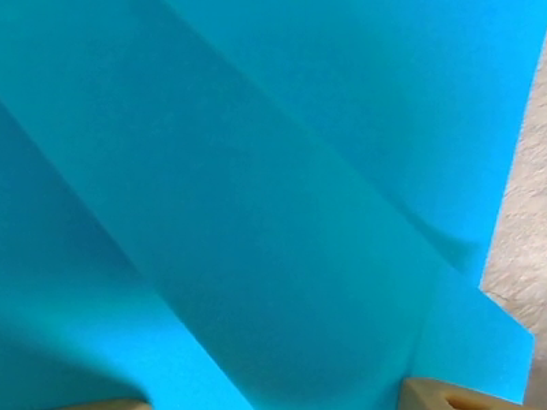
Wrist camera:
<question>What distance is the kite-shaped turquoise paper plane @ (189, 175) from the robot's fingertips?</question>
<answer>roughly 47 millimetres</answer>
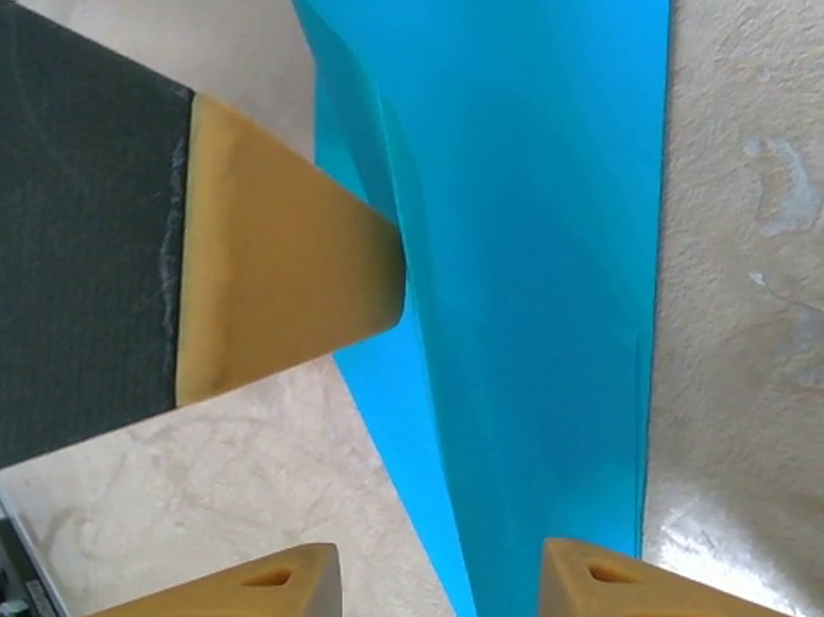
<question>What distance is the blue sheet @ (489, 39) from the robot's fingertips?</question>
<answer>roughly 94 millimetres</answer>
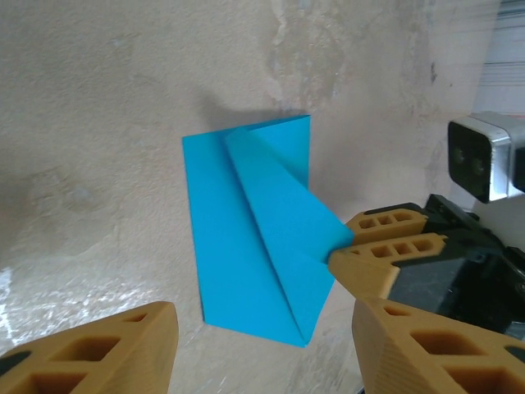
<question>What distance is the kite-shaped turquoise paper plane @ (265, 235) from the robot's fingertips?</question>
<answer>roughly 83 millimetres</answer>
